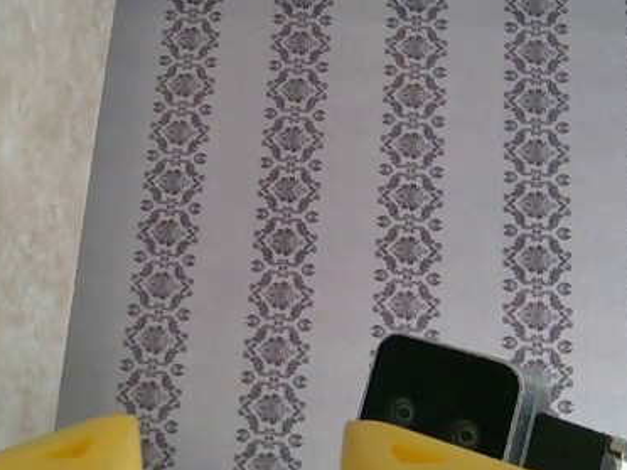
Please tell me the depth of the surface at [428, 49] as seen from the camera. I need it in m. 0.780 m
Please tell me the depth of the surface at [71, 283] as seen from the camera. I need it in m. 0.641 m
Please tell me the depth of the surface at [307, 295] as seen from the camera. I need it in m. 0.728 m
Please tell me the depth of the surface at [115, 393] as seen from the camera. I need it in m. 0.705 m
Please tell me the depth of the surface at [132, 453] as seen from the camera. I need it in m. 0.082 m
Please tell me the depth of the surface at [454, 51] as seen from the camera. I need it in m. 0.779 m
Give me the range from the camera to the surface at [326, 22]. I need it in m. 0.787 m
